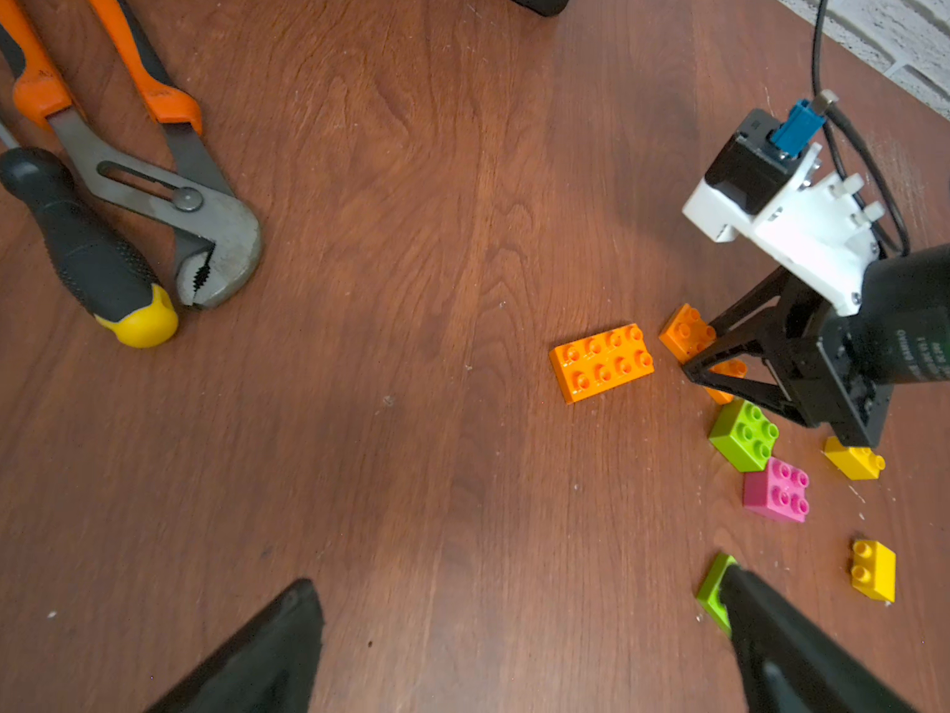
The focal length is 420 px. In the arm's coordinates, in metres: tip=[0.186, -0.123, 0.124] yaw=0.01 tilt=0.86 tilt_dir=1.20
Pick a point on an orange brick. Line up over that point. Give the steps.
Orange brick: at (605, 360)
Where the gripper would land: (428, 538)
Offset right in the image ≈ 0.102 m
Offset up in the image ≈ 0.092 m
Image right, in the arm's axes = (cos(yaw), sin(yaw)) = (cos(0.01), sin(0.01)) = (1.000, 0.010)
Image up, in the arm's axes = (-sin(yaw), cos(yaw)) = (-0.010, 1.000)
Move = offset right × image right + offset up × image up = 0.102 × (1.000, 0.010) + 0.092 × (-0.010, 1.000) = (0.101, 0.093) m
Goal = tip + move = (0.186, -0.123) + (0.101, 0.093) = (0.287, -0.030) m
Length of the move = √(0.101² + 0.093²) = 0.137 m
Lined up to begin with (within 0.02 m)? 0.137 ≥ 0.02, so no
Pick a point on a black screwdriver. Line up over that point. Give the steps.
Black screwdriver: at (106, 274)
Where the gripper would land: (428, 538)
Offset right in the image ≈ -0.135 m
Offset up in the image ≈ 0.096 m
Image right, in the arm's axes = (cos(yaw), sin(yaw)) = (cos(0.01), sin(0.01)) = (1.000, 0.010)
Image up, in the arm's axes = (-sin(yaw), cos(yaw)) = (-0.010, 1.000)
Move = offset right × image right + offset up × image up = -0.135 × (1.000, 0.010) + 0.096 × (-0.010, 1.000) = (-0.136, 0.095) m
Goal = tip + move = (0.186, -0.123) + (-0.136, 0.095) = (0.050, -0.028) m
Length of the move = √((-0.136)² + 0.095²) = 0.166 m
Lined up to begin with (within 0.02 m)? 0.166 ≥ 0.02, so no
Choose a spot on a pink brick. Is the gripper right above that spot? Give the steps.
Pink brick: at (775, 488)
Where the gripper would land: (428, 538)
Offset right in the image ≈ 0.221 m
Offset up in the image ≈ 0.022 m
Image right, in the arm's axes = (cos(yaw), sin(yaw)) = (cos(0.01), sin(0.01)) = (1.000, 0.010)
Image up, in the arm's axes = (-sin(yaw), cos(yaw)) = (-0.010, 1.000)
Move = offset right × image right + offset up × image up = 0.221 × (1.000, 0.010) + 0.022 × (-0.010, 1.000) = (0.221, 0.024) m
Goal = tip + move = (0.186, -0.123) + (0.221, 0.024) = (0.407, -0.099) m
Length of the move = √(0.221² + 0.024²) = 0.222 m
Lined up (within 0.02 m)? 0.222 ≥ 0.02, so no
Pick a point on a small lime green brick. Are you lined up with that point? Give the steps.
Small lime green brick: at (742, 436)
Where the gripper would land: (428, 538)
Offset right in the image ≈ 0.192 m
Offset up in the image ≈ 0.051 m
Image right, in the arm's axes = (cos(yaw), sin(yaw)) = (cos(0.01), sin(0.01)) = (1.000, 0.010)
Image up, in the arm's axes = (-sin(yaw), cos(yaw)) = (-0.010, 1.000)
Move = offset right × image right + offset up × image up = 0.192 × (1.000, 0.010) + 0.051 × (-0.010, 1.000) = (0.191, 0.053) m
Goal = tip + move = (0.186, -0.123) + (0.191, 0.053) = (0.377, -0.070) m
Length of the move = √(0.191² + 0.053²) = 0.198 m
Lined up (within 0.02 m)? 0.198 ≥ 0.02, so no
